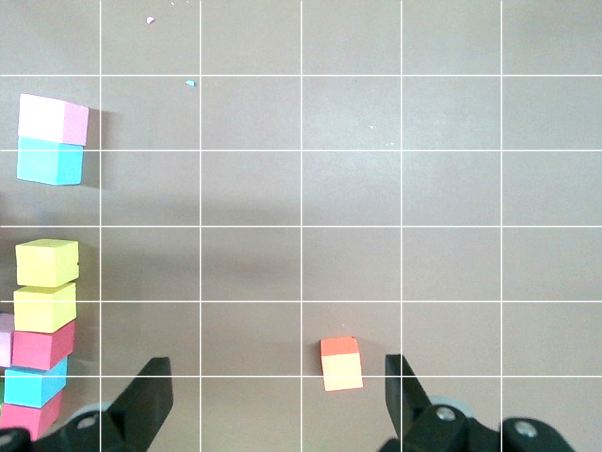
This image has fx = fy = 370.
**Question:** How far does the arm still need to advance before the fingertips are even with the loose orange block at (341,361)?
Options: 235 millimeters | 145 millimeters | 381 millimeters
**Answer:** 381 millimeters

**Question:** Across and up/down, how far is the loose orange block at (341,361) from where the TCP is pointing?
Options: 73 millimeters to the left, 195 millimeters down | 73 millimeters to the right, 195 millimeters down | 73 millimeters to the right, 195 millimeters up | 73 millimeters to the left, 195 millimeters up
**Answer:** 73 millimeters to the right, 195 millimeters down

